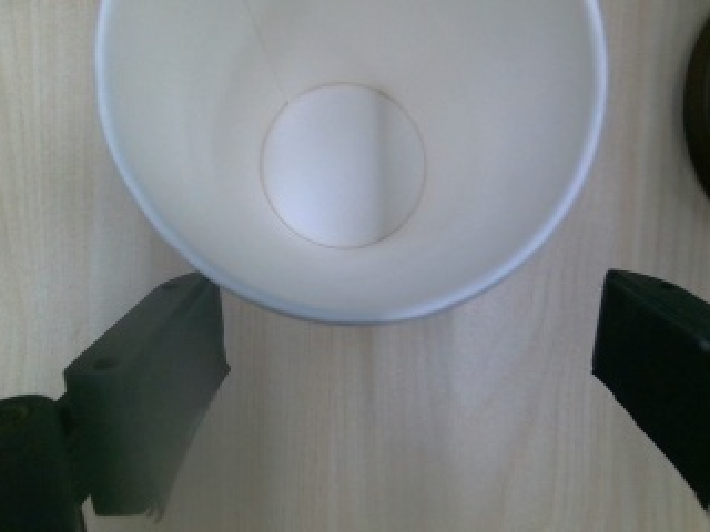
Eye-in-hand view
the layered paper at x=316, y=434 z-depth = not visible
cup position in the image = x=349, y=154
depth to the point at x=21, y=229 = 15.7 centimeters
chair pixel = chair not found
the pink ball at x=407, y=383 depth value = no pink ball in this image
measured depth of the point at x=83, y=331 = 15.9 centimeters
